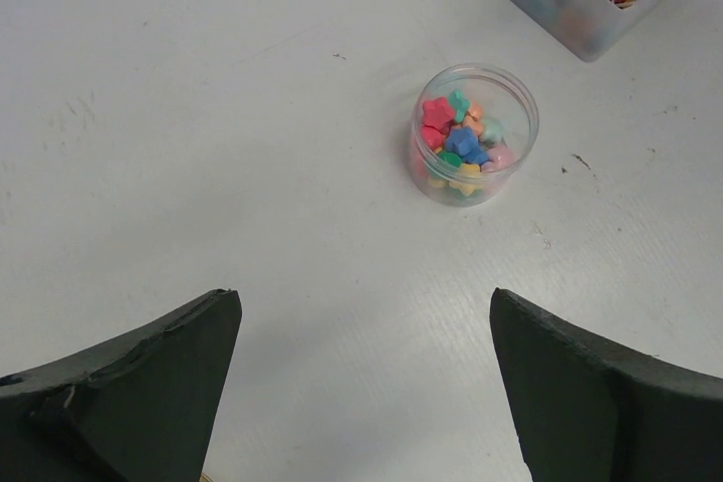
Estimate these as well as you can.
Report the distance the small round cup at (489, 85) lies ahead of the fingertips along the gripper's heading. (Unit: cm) ~19.6 cm
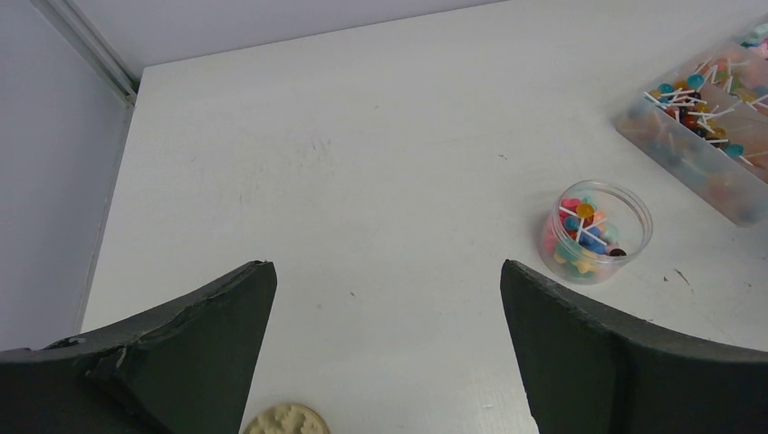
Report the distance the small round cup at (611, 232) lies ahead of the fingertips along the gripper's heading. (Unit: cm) ~14.9 cm
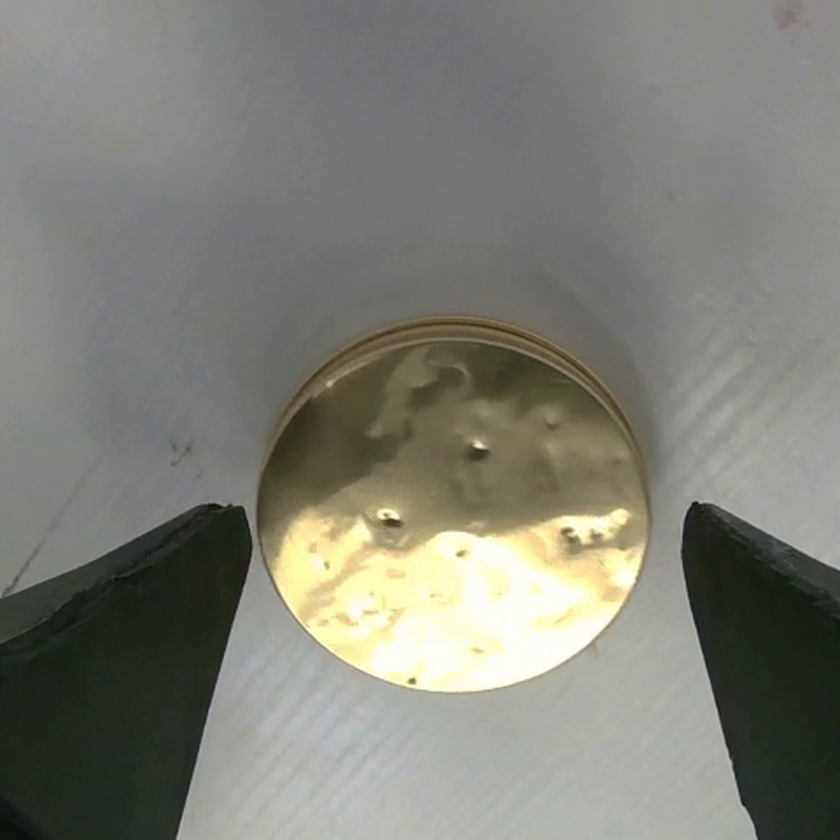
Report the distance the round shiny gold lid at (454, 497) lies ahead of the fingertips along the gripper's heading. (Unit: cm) ~0.6 cm
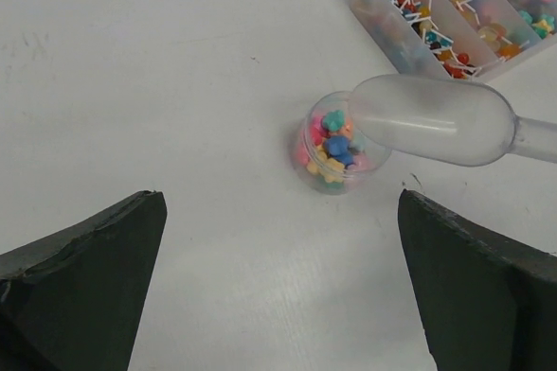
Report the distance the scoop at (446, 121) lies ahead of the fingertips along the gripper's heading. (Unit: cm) ~10.8 cm
